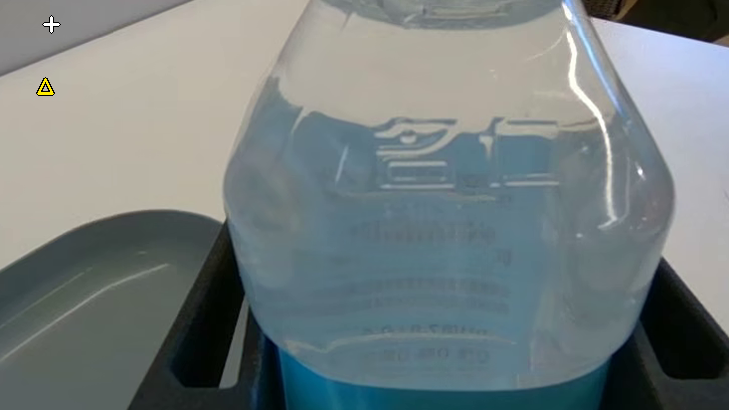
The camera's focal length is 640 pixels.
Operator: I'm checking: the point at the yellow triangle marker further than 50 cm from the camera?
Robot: no
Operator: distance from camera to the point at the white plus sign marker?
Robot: The camera is 43.1 cm from the point at the white plus sign marker.
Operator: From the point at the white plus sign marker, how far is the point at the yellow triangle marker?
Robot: Somewhere around 5.1 cm.
